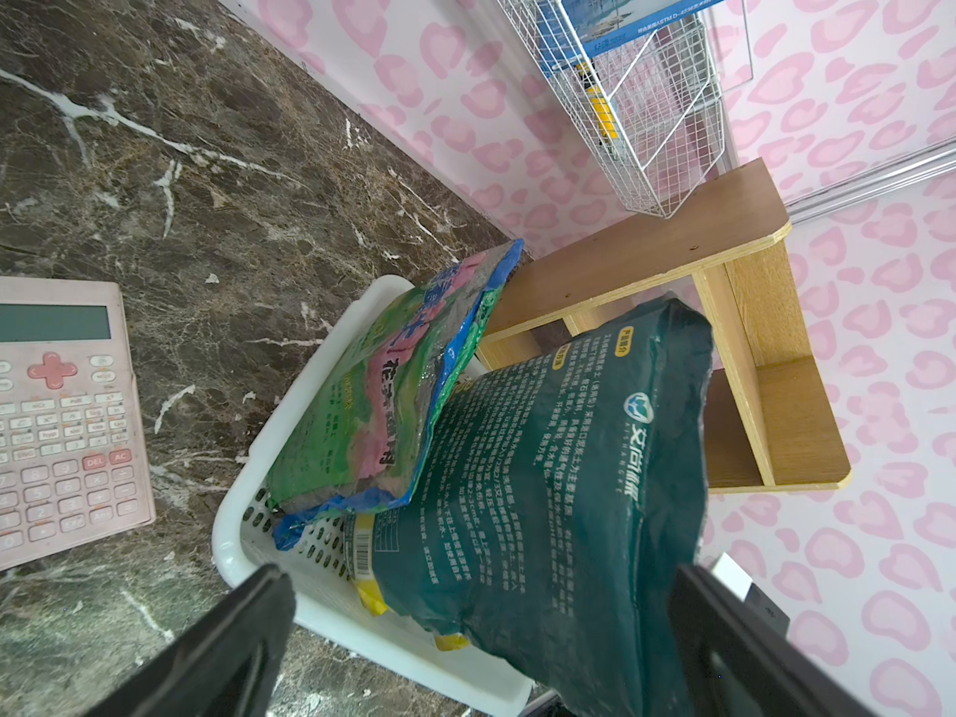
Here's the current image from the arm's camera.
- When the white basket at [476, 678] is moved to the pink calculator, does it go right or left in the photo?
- left
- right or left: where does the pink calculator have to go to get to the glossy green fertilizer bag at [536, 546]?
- right
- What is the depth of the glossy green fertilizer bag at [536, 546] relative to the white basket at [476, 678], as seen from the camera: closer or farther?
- closer
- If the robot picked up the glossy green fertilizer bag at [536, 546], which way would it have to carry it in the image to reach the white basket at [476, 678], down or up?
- down
